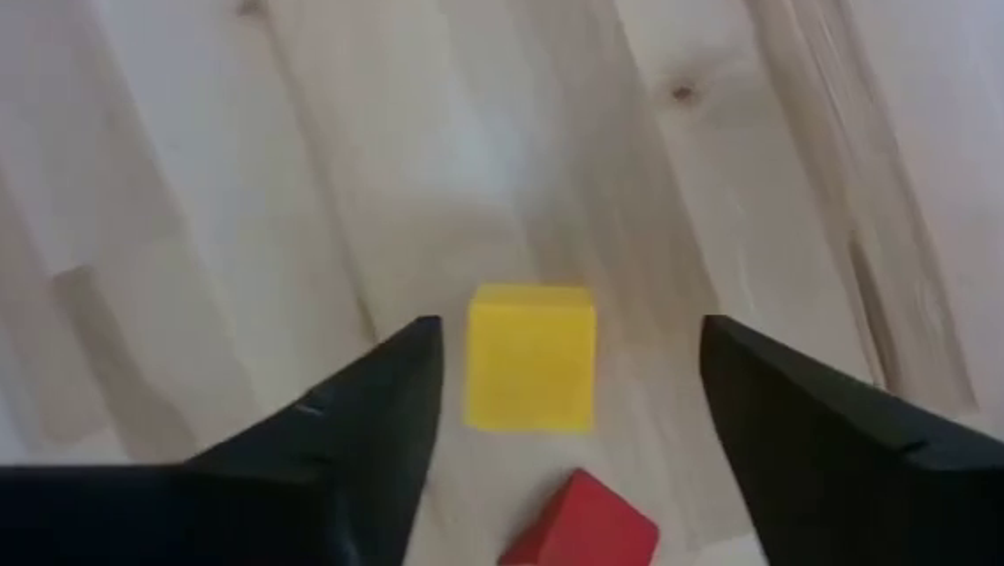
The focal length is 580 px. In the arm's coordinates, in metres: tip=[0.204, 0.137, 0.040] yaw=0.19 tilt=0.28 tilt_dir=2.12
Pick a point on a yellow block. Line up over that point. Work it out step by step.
Yellow block: pixel (532, 358)
Going straight down, the gripper lands at: (586, 321)
Gap right in the picture ≈ -0.012 m
Gap up in the picture ≈ -0.008 m
Picture right, in the arm's axes = (cos(yaw), sin(yaw)) = (cos(0.19), sin(0.19)) = (0.982, 0.189)
Picture up, in the arm's axes = (-sin(yaw), cos(yaw)) = (-0.189, 0.982)
Move = gap right * picture right + gap up * picture up = -0.012 * (0.982, 0.189) + (-0.008) * (-0.189, 0.982) = (-0.010, -0.010) m
New position = tip + move = (0.204, 0.137) + (-0.010, -0.010) = (0.194, 0.127) m
Distance to move = sqrt((-0.010)^2 + (-0.010)^2) = 0.014 m
Lined up to begin with (within 0.02 m)? 0.014 < 0.02, so yes
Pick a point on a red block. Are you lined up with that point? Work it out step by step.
Red block: pixel (580, 527)
Going straight down, the gripper lands at: (586, 321)
Gap right in the picture ≈ -0.001 m
Gap up in the picture ≈ -0.060 m
Picture right, in the arm's axes = (cos(yaw), sin(yaw)) = (cos(0.19), sin(0.19)) = (0.982, 0.189)
Picture up, in the arm's axes = (-sin(yaw), cos(yaw)) = (-0.189, 0.982)
Move = gap right * picture right + gap up * picture up = -0.001 * (0.982, 0.189) + (-0.060) * (-0.189, 0.982) = (0.010, -0.059) m
New position = tip + move = (0.204, 0.137) + (0.010, -0.059) = (0.214, 0.078) m
Distance to move = sqrt(0.010^2 + (-0.059)^2) = 0.060 m
Lined up (within 0.02 m)? 0.060 >= 0.02, so no
